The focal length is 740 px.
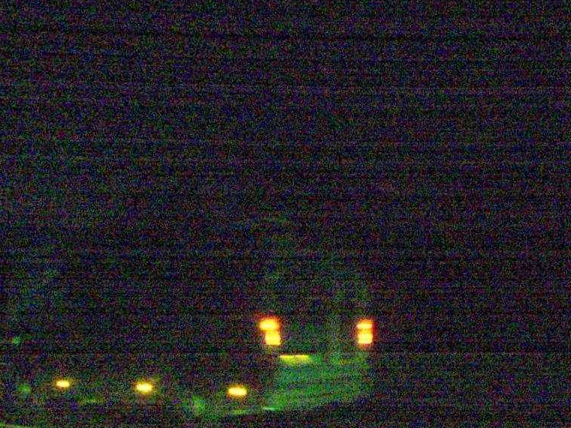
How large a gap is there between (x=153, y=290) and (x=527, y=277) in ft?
40.3

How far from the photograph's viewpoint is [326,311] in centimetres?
830

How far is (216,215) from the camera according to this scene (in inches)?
1507

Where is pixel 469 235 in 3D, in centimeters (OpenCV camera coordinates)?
(551, 54, 2174)

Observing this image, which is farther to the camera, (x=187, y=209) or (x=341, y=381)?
(x=187, y=209)

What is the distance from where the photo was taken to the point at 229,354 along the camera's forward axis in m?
9.31

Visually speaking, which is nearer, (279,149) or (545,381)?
(545,381)

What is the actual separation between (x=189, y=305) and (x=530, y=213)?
13.7 meters

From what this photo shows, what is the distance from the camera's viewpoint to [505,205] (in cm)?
2360

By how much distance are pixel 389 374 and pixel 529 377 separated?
718 cm

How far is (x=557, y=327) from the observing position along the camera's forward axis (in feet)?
58.2

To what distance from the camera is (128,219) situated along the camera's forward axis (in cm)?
3609

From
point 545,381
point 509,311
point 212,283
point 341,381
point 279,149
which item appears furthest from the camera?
point 279,149

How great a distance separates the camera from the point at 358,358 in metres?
8.44

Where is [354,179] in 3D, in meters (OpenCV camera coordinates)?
(2.82, -1.38, 30.37)

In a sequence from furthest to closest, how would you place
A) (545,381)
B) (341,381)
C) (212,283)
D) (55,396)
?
(545,381)
(55,396)
(212,283)
(341,381)

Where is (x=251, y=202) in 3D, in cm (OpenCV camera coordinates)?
(-121, -40, 2901)

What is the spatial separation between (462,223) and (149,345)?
13.1 meters

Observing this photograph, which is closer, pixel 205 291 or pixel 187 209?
pixel 205 291

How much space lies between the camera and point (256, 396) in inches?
354

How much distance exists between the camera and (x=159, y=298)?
1054 centimetres

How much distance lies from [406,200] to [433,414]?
1152cm

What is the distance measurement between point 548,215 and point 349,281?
14027mm
